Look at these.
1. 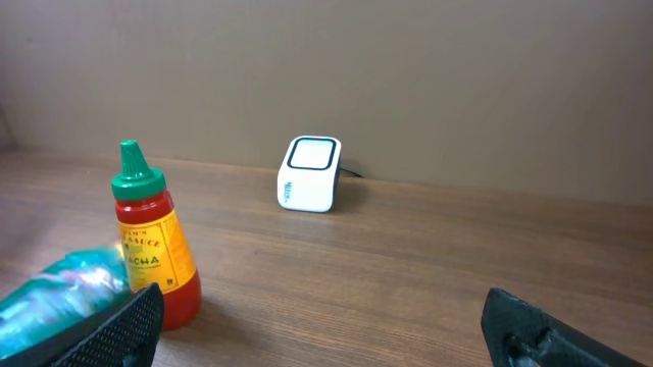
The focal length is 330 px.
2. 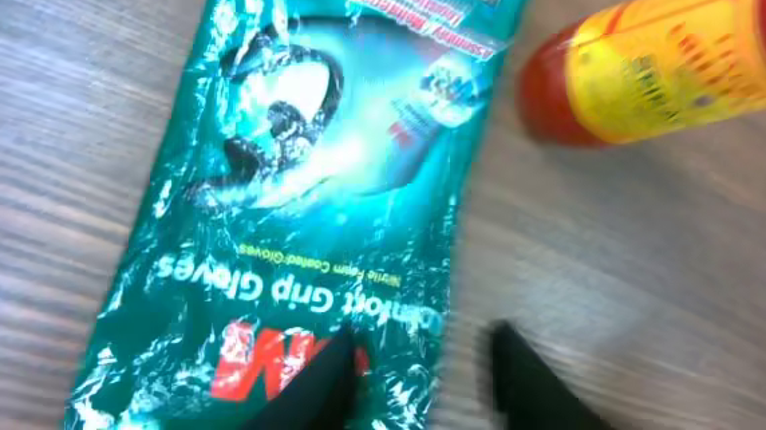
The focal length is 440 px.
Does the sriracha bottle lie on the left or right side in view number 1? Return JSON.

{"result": "left"}

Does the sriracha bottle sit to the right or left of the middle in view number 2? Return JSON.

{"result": "right"}

